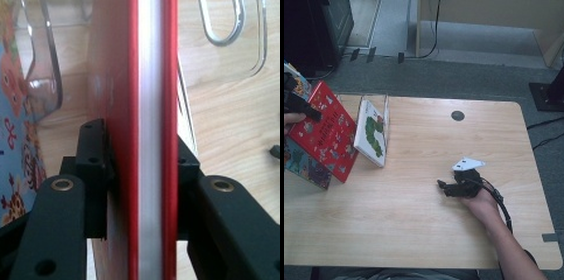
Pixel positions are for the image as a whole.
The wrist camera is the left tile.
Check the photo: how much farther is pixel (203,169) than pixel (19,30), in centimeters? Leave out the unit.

11.6

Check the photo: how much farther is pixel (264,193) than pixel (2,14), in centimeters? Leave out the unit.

21.6

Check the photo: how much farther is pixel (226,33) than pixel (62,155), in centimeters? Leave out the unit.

12.4

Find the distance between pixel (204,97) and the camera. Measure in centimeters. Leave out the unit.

38.8

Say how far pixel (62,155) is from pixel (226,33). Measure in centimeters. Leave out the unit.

29.3

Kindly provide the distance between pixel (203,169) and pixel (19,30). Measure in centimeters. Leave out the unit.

28.4

